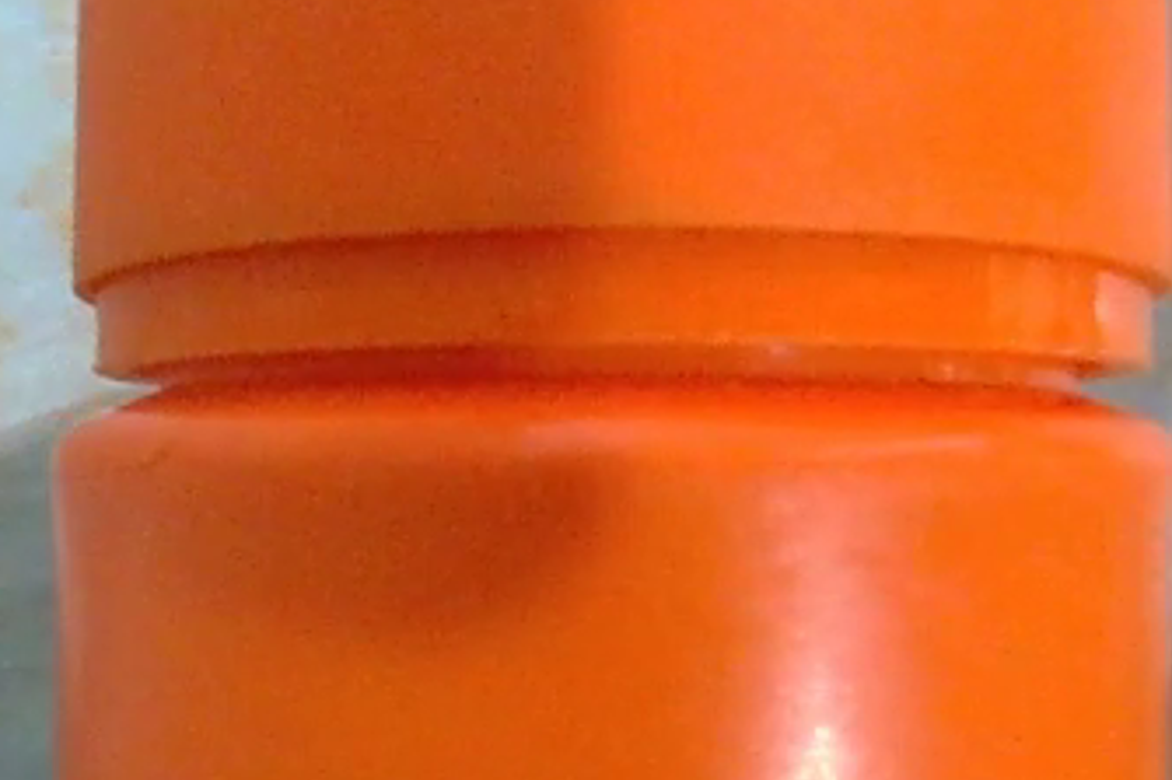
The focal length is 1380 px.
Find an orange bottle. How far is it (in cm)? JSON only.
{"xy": [613, 557], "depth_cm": 5.0}
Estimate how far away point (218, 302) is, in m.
0.057
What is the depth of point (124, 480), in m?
0.058
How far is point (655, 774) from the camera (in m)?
0.051
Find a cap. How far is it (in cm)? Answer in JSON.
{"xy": [613, 50], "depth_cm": 5.0}
